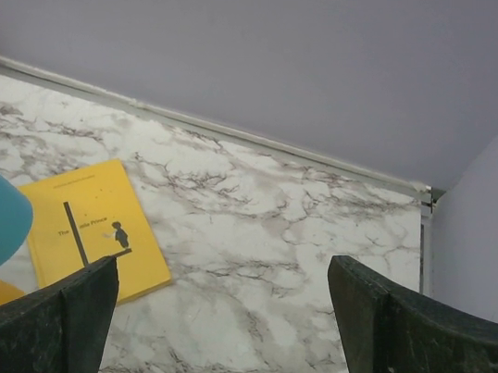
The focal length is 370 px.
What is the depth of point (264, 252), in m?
0.507
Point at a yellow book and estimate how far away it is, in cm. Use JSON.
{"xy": [89, 219], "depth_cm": 48.6}
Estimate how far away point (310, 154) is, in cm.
61.7
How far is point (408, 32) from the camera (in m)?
0.438
